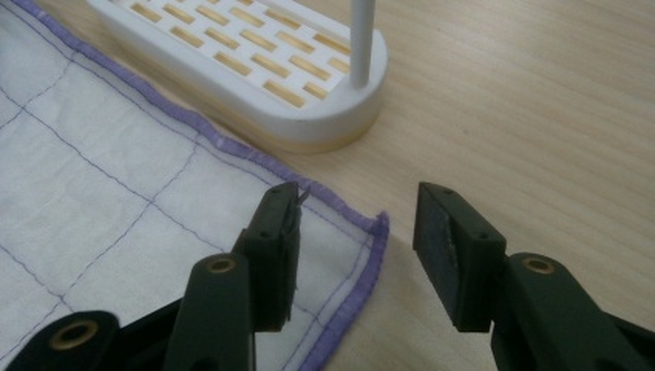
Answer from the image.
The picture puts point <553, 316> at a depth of 0.053 m.
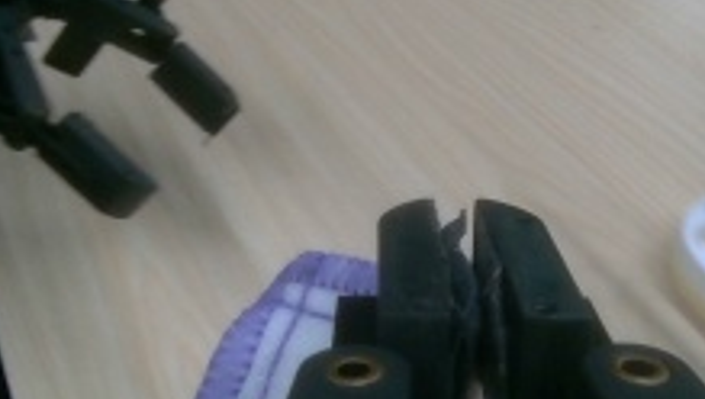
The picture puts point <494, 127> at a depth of 0.392 m.
